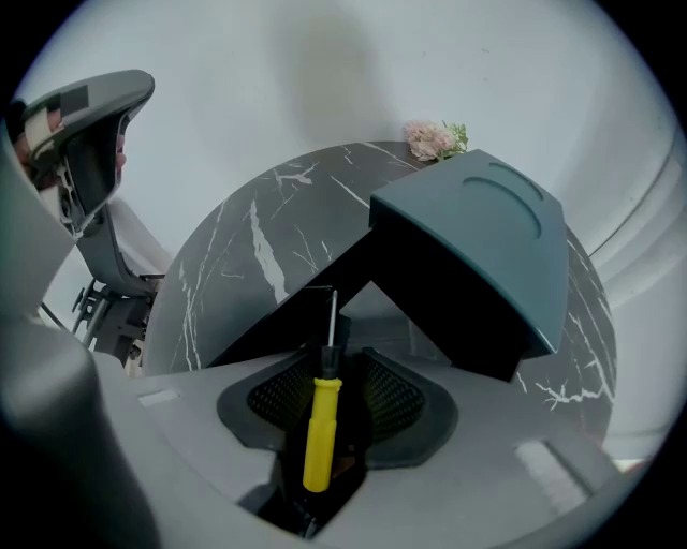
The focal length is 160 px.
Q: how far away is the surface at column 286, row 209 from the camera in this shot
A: about 21.1 centimetres
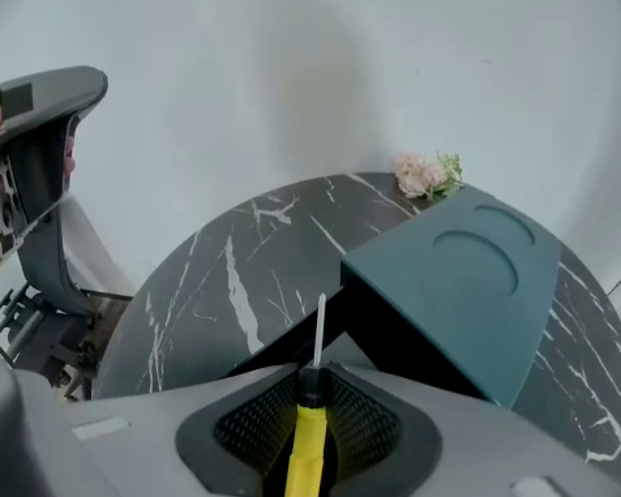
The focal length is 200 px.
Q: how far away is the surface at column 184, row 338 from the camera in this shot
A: about 17.9 centimetres
